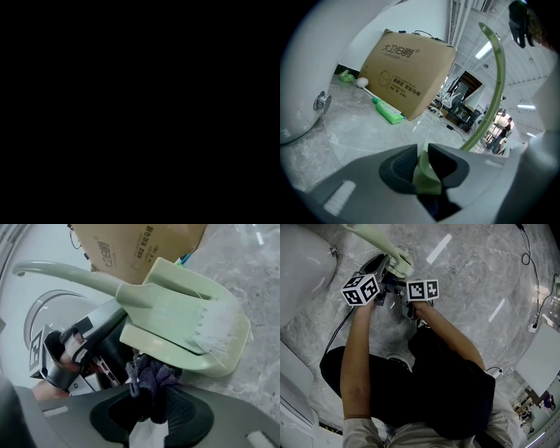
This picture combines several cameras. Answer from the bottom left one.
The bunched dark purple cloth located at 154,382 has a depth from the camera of 0.086 metres.
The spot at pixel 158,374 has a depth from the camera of 0.092 metres.
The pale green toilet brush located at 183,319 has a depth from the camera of 0.075 metres.
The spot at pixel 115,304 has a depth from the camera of 0.110 metres.
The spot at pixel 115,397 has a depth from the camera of 0.066 metres.
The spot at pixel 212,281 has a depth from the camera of 0.060 metres.
